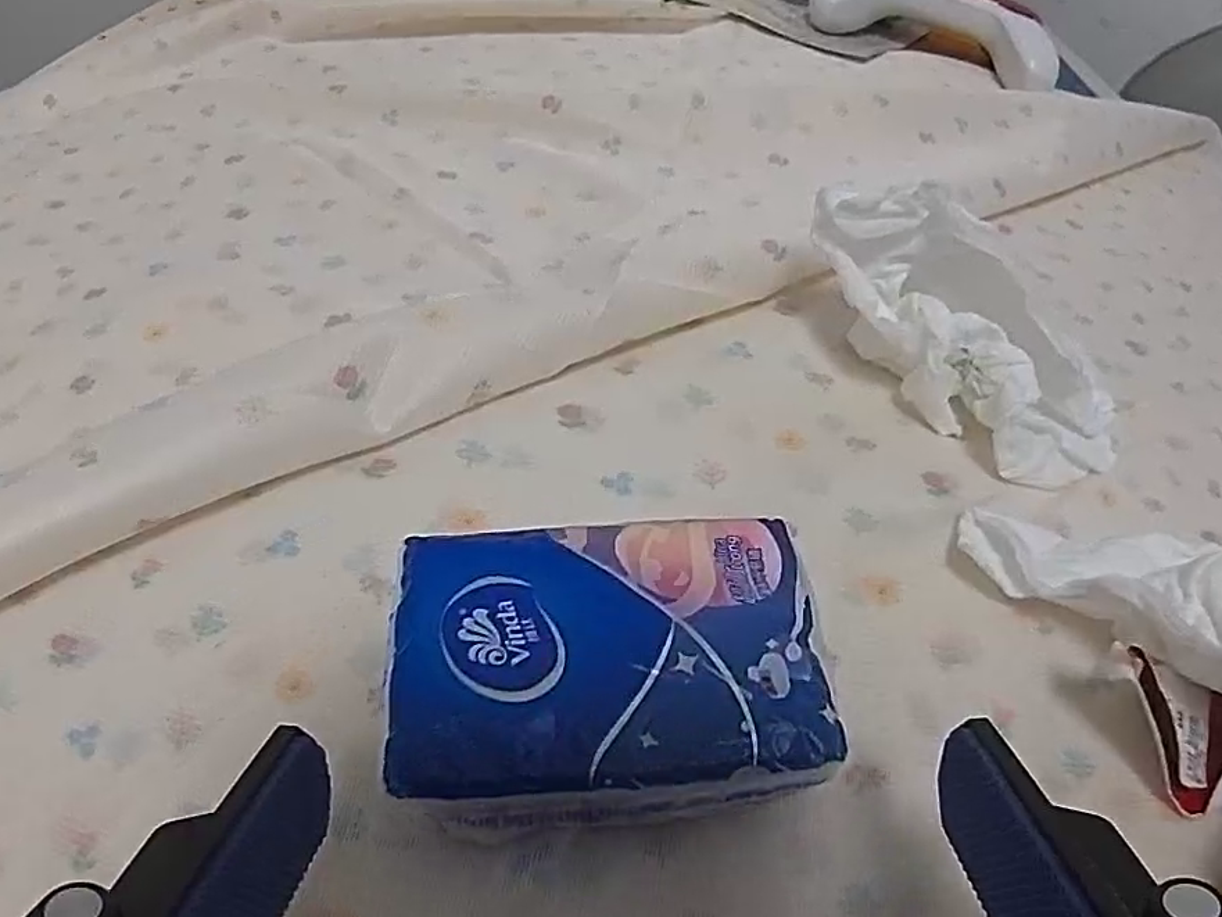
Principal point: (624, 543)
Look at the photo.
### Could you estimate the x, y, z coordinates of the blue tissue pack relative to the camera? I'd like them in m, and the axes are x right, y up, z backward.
(-0.003, -0.028, -0.134)

